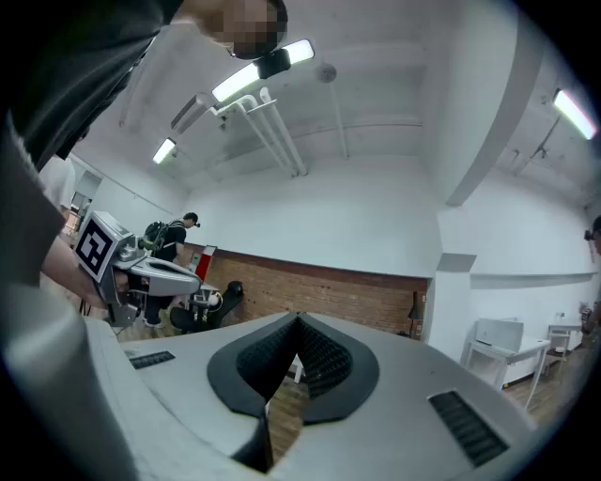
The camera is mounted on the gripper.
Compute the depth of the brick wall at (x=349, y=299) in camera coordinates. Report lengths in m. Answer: 1.47 meters.
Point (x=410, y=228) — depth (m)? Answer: 1.32 meters.
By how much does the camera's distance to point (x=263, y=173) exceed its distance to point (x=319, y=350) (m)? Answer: 2.57 meters.
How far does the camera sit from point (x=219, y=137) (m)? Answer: 2.04 meters.
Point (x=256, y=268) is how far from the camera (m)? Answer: 2.08 meters.
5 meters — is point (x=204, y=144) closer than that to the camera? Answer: Yep.
